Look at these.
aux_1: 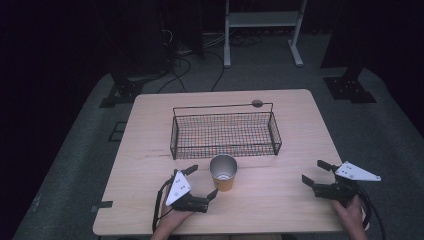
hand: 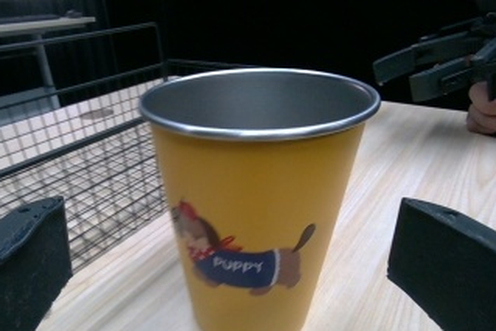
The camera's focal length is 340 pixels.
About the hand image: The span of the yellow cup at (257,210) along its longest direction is twelve centimetres.
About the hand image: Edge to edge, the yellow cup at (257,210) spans seven centimetres.
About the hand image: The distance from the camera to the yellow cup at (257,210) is eleven centimetres.
